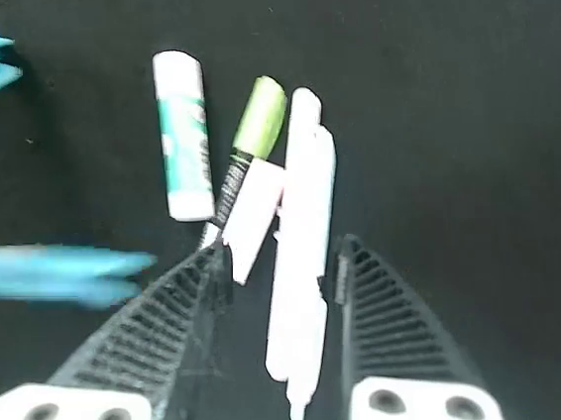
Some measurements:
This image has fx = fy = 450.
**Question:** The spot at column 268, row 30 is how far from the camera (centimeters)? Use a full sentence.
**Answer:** The camera is separated from the spot at column 268, row 30 by 24.7 centimeters.

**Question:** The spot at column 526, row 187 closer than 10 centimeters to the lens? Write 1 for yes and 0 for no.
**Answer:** 0

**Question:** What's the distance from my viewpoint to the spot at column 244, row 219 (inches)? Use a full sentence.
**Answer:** Measured from the camera, the spot at column 244, row 219 is 8.9 inches away.

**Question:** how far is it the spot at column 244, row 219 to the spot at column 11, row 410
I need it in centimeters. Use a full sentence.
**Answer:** The straight-line distance between the spot at column 244, row 219 and the spot at column 11, row 410 is 15.6 centimeters.

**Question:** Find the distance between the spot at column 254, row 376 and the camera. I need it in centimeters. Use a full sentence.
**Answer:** Measured from the camera, the spot at column 254, row 376 is 22.8 centimeters away.

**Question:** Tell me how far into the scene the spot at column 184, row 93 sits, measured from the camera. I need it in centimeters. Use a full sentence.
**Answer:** From where the picture was taken, the spot at column 184, row 93 is about 22.0 centimeters away.

